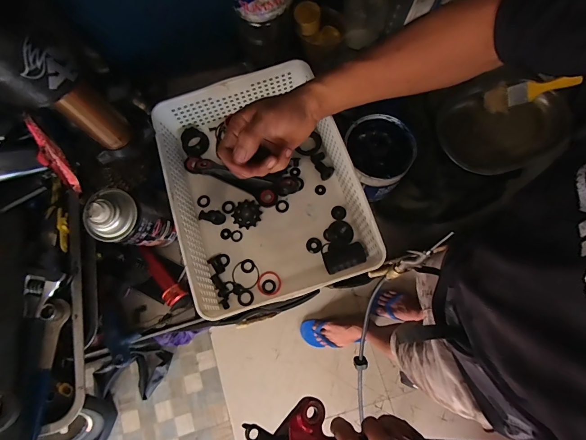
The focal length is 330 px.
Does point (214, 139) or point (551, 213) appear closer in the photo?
point (551, 213)

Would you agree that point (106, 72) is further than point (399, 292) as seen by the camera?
No

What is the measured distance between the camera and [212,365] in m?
1.33

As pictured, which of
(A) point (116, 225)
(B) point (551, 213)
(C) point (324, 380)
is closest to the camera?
(B) point (551, 213)

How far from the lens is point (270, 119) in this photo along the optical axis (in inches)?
14.08

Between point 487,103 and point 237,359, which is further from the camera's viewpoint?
point 237,359

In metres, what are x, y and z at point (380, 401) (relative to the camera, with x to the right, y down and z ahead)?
(0.334, 0.690, 1.261)

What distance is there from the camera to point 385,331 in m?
1.05

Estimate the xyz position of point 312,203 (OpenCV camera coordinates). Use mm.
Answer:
(30, -25, 517)

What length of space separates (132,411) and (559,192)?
150.9 cm

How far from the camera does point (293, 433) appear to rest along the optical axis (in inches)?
13.45

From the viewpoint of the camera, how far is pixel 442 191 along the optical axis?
0.52m

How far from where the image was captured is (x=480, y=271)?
1.254ft

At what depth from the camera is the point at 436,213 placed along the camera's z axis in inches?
20.44

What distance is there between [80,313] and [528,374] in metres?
0.51

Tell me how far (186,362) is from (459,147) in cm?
125.6

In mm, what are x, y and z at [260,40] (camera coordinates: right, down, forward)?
(-45, -247, 457)

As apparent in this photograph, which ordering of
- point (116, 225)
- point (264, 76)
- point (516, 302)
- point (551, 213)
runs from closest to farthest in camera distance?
point (551, 213) < point (516, 302) < point (116, 225) < point (264, 76)

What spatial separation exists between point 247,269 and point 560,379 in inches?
14.47

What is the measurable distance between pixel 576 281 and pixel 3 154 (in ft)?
2.15

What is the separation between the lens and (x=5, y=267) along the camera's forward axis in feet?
1.41

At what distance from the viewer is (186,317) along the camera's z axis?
50.9 centimetres

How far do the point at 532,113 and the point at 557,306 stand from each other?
449mm
